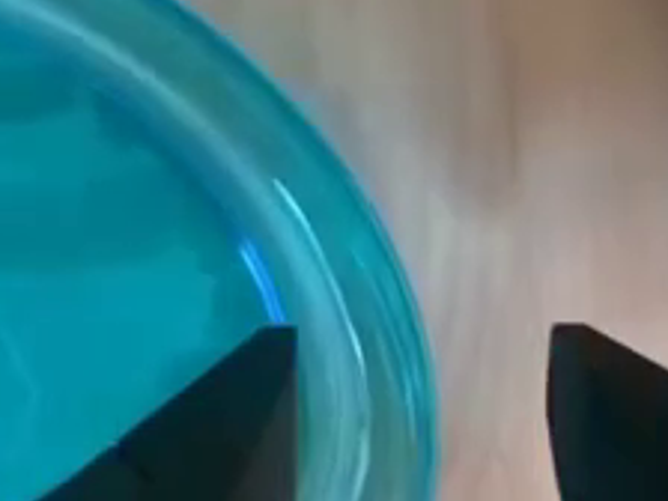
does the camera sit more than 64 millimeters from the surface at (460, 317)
yep

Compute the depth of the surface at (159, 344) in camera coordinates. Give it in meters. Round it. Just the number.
0.13

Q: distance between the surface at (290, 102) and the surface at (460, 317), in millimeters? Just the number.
42

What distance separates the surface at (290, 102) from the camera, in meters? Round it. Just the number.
0.12

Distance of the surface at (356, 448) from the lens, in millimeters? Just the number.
143

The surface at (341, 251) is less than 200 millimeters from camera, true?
yep

